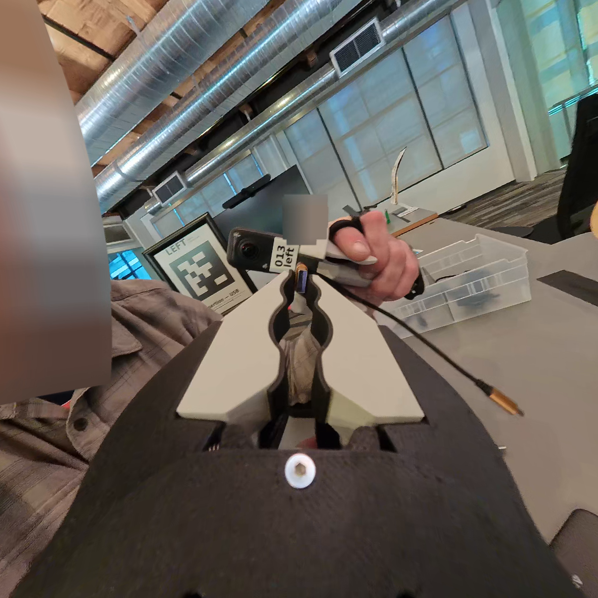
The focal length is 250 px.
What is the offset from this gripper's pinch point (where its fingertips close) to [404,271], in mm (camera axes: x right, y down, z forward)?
(93, -10, 70)

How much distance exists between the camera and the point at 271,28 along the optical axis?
2483 mm

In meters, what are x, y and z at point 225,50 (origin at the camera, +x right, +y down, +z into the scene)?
(-0.919, -3.090, 3.117)

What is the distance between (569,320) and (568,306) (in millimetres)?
45

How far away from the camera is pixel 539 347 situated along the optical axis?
37.1 centimetres

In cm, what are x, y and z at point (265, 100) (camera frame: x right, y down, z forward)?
(-57.7, -338.9, 428.2)

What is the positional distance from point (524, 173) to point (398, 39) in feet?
9.214

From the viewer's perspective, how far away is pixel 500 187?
4433 millimetres

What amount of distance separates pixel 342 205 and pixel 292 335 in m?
3.176

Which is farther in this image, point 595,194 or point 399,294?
point 595,194

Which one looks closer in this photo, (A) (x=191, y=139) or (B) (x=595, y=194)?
(B) (x=595, y=194)

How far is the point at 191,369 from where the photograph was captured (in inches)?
2.96

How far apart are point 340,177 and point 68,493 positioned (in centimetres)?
531.9

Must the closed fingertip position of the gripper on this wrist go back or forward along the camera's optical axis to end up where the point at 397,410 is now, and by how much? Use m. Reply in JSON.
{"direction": "back", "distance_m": 0.087}

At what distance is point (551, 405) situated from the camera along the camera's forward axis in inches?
11.58

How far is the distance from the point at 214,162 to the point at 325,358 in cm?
522.1

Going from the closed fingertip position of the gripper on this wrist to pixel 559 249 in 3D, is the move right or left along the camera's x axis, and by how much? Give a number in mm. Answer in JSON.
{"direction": "right", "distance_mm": 597}

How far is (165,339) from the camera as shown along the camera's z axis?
38.6cm

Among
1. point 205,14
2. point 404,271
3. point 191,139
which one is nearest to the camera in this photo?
point 404,271

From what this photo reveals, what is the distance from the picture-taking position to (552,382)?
1.038 ft

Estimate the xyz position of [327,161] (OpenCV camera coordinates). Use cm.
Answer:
(53.6, -261.5, 477.0)

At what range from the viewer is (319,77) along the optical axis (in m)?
3.718

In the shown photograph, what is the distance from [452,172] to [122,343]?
5533mm

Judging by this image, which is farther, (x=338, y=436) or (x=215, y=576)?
(x=338, y=436)

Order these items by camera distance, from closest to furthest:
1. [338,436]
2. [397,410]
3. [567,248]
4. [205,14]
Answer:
[397,410]
[338,436]
[567,248]
[205,14]

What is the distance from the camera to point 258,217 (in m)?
3.858

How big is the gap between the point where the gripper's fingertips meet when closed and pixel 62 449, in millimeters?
327
